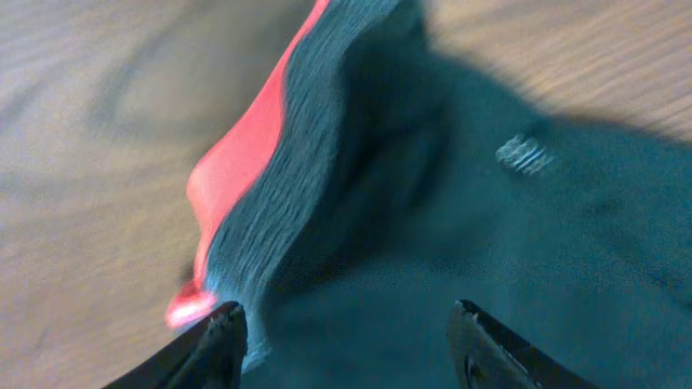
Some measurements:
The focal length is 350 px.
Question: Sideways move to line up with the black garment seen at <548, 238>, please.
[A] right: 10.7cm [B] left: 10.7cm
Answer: [A] right: 10.7cm

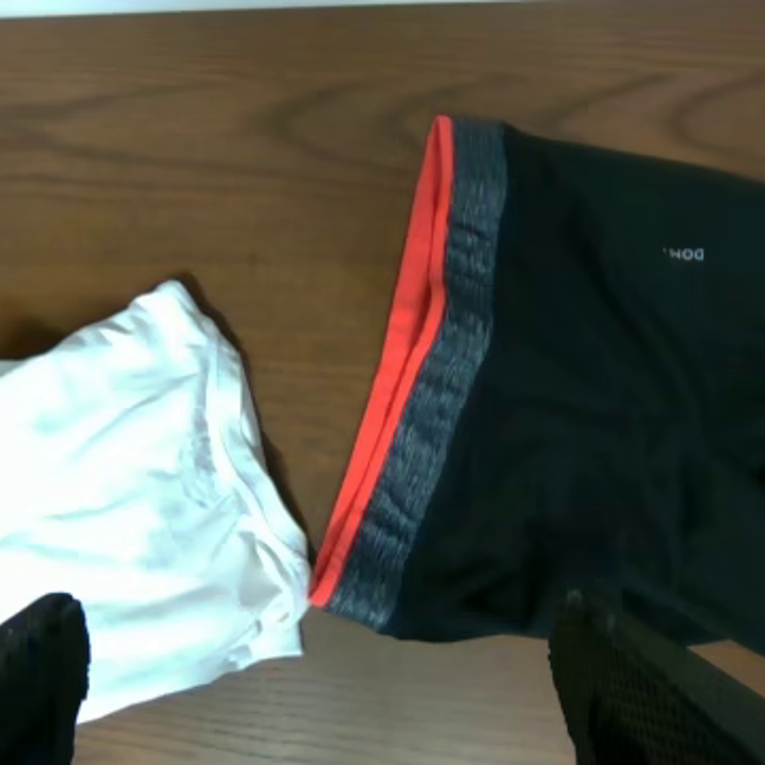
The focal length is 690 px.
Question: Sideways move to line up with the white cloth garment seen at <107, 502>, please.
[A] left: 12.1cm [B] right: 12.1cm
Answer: [A] left: 12.1cm

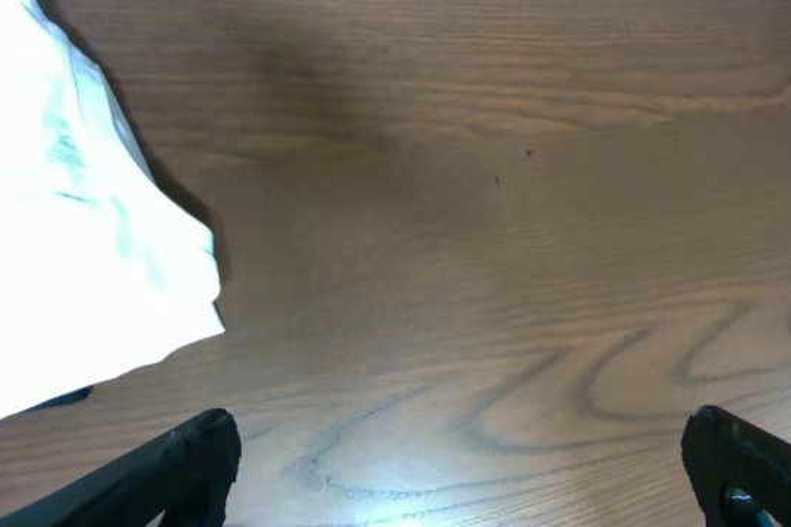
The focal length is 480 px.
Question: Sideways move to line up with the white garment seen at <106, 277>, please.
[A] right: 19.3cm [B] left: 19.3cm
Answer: [B] left: 19.3cm

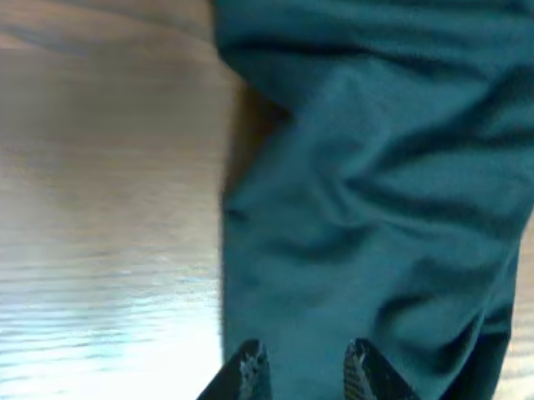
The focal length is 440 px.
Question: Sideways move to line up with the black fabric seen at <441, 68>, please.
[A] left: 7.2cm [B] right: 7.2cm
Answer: [B] right: 7.2cm

